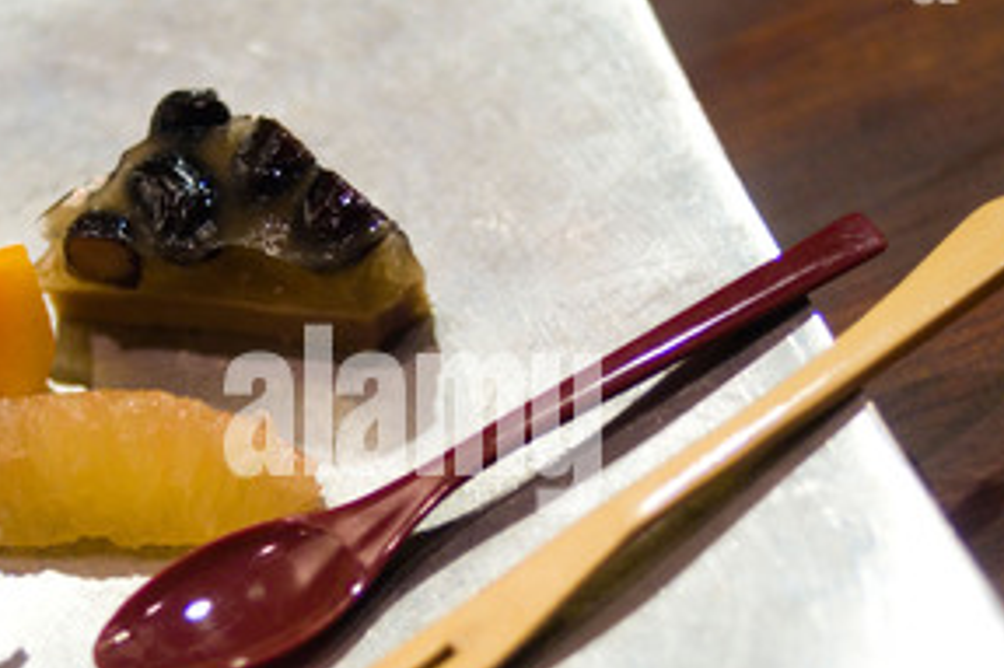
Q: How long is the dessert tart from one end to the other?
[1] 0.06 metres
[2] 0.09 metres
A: [1] 0.06 metres
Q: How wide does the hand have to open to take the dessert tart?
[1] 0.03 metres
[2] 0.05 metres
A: [1] 0.03 metres
